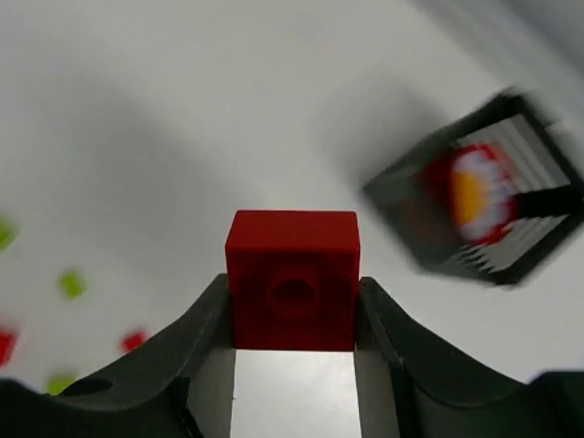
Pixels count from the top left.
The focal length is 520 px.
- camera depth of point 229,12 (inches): 14.1
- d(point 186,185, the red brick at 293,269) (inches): 9.2
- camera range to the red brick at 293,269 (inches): 5.0
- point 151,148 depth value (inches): 13.6
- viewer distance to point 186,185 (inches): 13.7
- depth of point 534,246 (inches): 11.1
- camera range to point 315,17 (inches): 14.5
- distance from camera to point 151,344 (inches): 3.7
